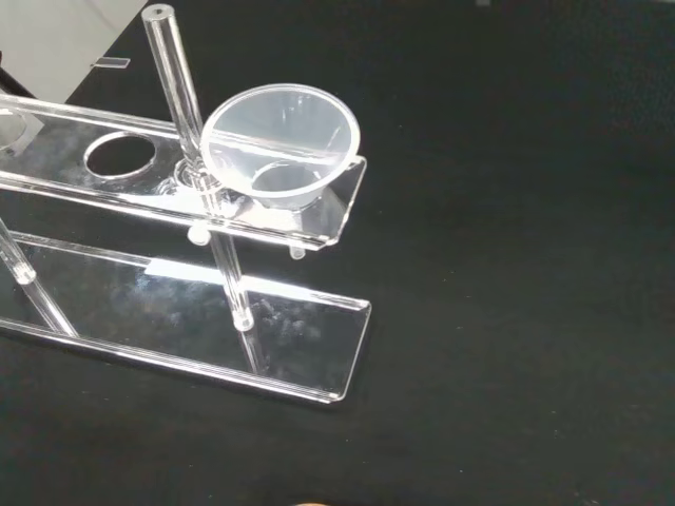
pixel (476, 129) z distance from camera (cm)	70.6
pixel (437, 39) depth value (cm)	82.4
distance from the funnel seen at (282, 143) to pixel (567, 299) (cm)	29.5
the funnel seen at (282, 143) depth estimate (cm)	40.6
pixel (490, 179) vs pixel (567, 299) closest	pixel (567, 299)
